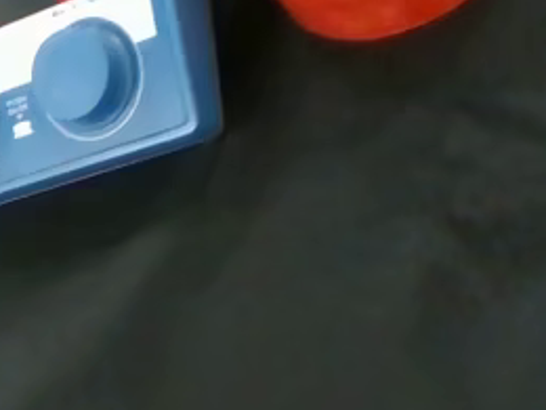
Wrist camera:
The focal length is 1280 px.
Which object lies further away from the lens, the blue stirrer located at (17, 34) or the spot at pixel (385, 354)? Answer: The blue stirrer located at (17, 34).
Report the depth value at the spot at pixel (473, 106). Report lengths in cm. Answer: Around 40.0 centimeters.
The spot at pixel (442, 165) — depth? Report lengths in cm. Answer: Around 39.7 centimeters.
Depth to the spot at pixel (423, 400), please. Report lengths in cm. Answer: Around 36.5 centimeters.
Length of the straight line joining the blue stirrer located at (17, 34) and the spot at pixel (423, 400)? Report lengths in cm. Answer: Around 19.5 centimeters.
